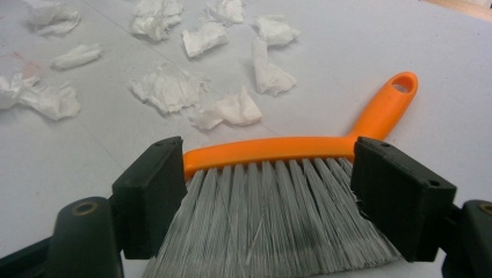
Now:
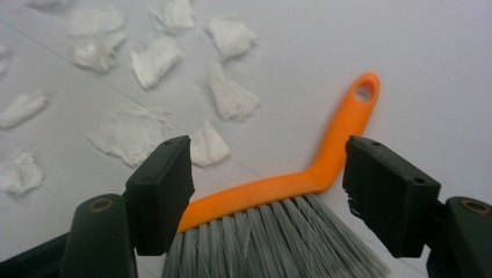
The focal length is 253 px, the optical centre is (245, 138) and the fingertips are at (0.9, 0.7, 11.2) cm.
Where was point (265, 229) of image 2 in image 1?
[292, 183]
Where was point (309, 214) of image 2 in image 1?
[341, 177]
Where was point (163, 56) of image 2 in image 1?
[211, 35]
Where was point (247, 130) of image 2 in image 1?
[281, 103]
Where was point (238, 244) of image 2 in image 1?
[262, 192]
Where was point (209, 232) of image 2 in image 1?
[232, 175]
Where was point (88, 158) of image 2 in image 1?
[125, 102]
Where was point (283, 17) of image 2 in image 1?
[325, 26]
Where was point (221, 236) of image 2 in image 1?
[245, 181]
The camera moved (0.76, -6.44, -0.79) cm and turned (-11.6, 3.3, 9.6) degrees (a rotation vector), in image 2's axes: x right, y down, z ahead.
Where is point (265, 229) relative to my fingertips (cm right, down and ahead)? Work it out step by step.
Same point in image 1: (292, 183)
Lens distortion: small
With the camera's turn undone = (292, 183) rotated by (11.6, -3.3, -9.6) degrees = (279, 124)
Shift in y = 124 − 229 = -105 px
Pixels from centre = 124 − 138 = -14 px
Depth = (focal length × move down − pixels from centre × move ahead) / shift = (253 × (-6.44) − (-14) × (-0.79)) / (-105) = (-1629.32 − 11.06) / (-105) = -1640.38 / (-105) = 15.6 cm
Right of the camera = (x − centre x) × depth / focal length = (265 − 245) × 15.6 / 253 = 1.2 cm
Down from the camera = (y − centre y) × depth / focal length = (229 − 138) × 15.6 / 253 = 5.6 cm
Offset = (right, down, depth) − fingertips = (1.2, 5.6, 15.6) − (0.9, 0.7, 11.2) = (0.3, 4.9, 4.4) cm
If I closed now, would that point be between the fingertips? no
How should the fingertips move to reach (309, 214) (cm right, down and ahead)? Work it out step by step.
Same point in image 1: (341, 177)
Lens distortion: small
With the camera's turn undone = (341, 177) rotated by (11.6, -3.3, -9.6) degrees = (325, 111)
Shift in y = 111 − 214 = -103 px
Pixels from centre = 111 − 138 = -27 px
Depth = (focal length × move down − pixels from centre × move ahead) / shift = (253 × (-6.44) − (-27) × (-0.79)) / (-103) = (-1629.32 − 21.33) / (-103) = -1650.65 / (-103) = 16.0 cm
Right of the camera = (x − centre x) × depth / focal length = (309 − 245) × 16.0 / 253 = 4.0 cm
Down from the camera = (y − centre y) × depth / focal length = (214 − 138) × 16.0 / 253 = 4.8 cm
Offset = (right, down, depth) − fingertips = (4.0, 4.8, 16.0) − (0.9, 0.7, 11.2) = (3.1, 4.1, 4.8) cm
If I closed now, would that point be between the fingertips? no
